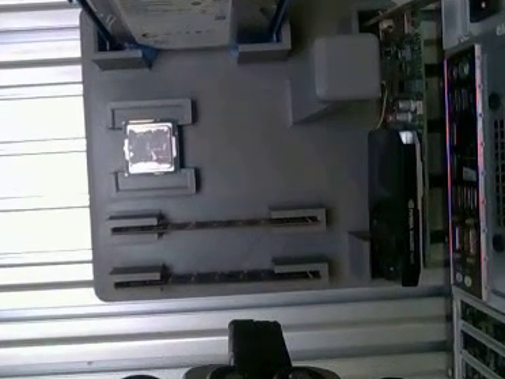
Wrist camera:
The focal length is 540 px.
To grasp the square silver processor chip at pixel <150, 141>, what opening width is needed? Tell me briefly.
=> About 35 millimetres, judging by the image.
